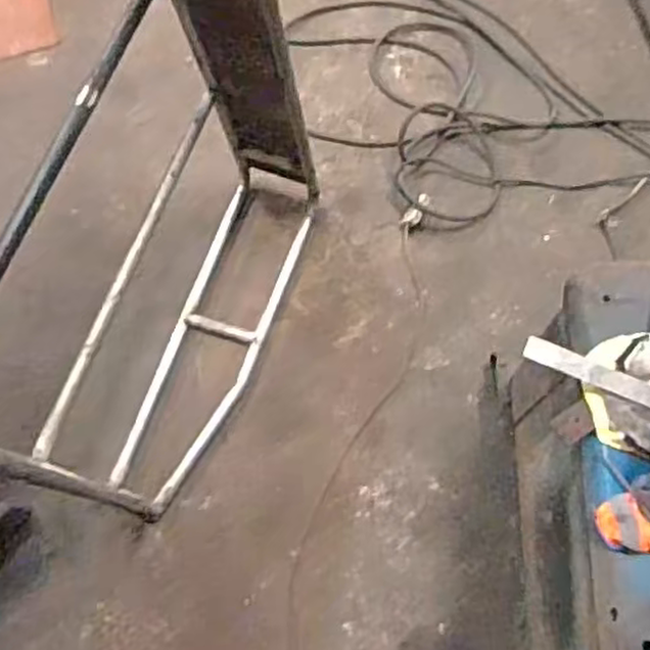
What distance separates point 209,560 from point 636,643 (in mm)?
906

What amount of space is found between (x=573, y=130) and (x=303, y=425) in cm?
93.3

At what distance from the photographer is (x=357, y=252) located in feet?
5.418

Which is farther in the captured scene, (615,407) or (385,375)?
(385,375)

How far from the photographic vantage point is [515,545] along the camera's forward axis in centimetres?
137.9

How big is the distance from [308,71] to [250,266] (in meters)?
0.562

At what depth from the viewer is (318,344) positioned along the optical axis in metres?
1.596

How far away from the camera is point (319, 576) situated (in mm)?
1467

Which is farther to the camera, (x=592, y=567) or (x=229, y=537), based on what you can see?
(x=229, y=537)

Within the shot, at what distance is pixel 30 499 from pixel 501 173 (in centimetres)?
124.0

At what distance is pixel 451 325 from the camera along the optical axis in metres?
1.562

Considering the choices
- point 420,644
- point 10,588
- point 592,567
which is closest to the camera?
point 592,567

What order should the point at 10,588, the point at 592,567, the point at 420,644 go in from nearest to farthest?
the point at 592,567 → the point at 420,644 → the point at 10,588

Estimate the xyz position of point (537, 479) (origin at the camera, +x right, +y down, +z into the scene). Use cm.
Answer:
(35.5, 25.6, 117.3)

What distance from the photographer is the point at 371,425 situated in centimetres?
153.4

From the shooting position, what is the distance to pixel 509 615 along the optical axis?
1.353 metres

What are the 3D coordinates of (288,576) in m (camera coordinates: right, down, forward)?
(-0.065, 0.499, 1.477)

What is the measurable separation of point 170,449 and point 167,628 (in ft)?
1.132

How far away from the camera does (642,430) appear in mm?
856

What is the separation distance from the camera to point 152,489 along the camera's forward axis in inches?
60.21

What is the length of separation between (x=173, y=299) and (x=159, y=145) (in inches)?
17.83

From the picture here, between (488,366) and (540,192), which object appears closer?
(488,366)

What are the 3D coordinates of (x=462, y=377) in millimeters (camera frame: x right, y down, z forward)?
(300, 111, 1526)
